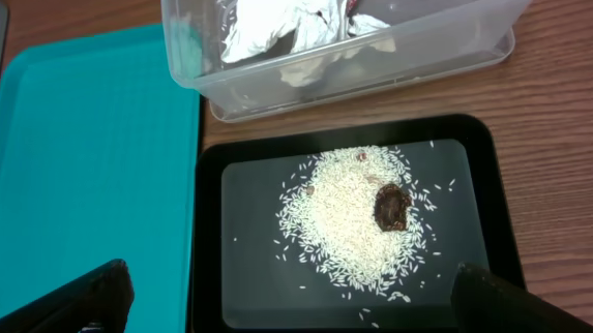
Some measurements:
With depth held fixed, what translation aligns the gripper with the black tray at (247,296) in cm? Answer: left by 4.3, then down by 19.1
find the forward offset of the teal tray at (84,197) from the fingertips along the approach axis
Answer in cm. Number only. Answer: 27.1
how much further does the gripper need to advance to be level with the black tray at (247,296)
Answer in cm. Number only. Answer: 17.0
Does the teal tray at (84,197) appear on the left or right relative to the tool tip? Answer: left
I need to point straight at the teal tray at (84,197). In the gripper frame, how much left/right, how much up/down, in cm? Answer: left by 24.9, then down by 14.0
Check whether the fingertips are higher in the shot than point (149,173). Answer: no
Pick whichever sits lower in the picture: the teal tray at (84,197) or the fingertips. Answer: the fingertips
